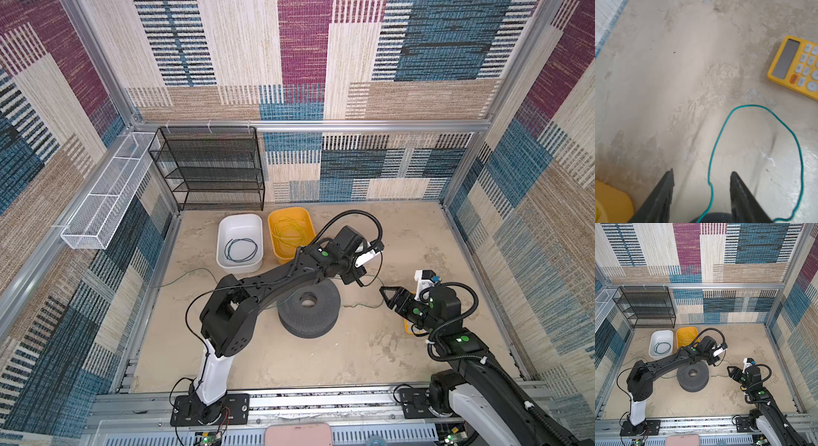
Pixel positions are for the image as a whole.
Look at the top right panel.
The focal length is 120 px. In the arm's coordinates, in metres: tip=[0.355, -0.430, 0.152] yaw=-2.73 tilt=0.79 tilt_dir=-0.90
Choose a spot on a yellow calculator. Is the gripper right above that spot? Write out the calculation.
Yellow calculator: at (815, 67)
Going straight down, the gripper lands at: (719, 161)
Gap right in the image ≈ 0.167 m
Gap up in the image ≈ 0.139 m
Image right, in the arm's axes = (cos(yaw), sin(yaw)) = (cos(-2.73), sin(-2.73)) = (-0.916, -0.400)
Image up, in the arm's axes = (-sin(yaw), cos(yaw)) = (0.400, -0.916)
Move = gap right × image right + gap up × image up = 0.167 × (-0.916, -0.400) + 0.139 × (0.400, -0.916) = (-0.097, -0.194) m
New position = tip + move = (0.355, -0.430) + (-0.097, -0.194) = (0.258, -0.624) m
Length of the move = √((-0.097)² + (-0.194)²) = 0.217 m
Lined up (within 0.02 m)? 0.217 ≥ 0.02, so no
